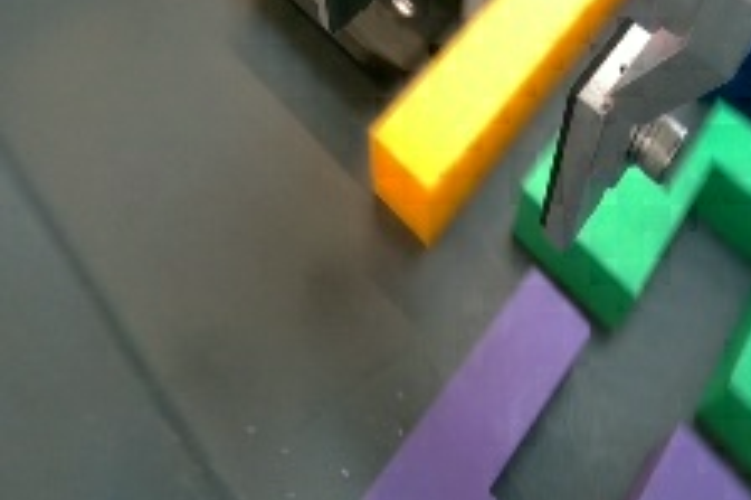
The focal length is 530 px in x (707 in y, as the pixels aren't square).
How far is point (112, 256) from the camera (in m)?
0.254
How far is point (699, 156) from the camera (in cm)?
24.7
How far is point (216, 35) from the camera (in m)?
0.318
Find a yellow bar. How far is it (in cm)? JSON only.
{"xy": [434, 145], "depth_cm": 23.8}
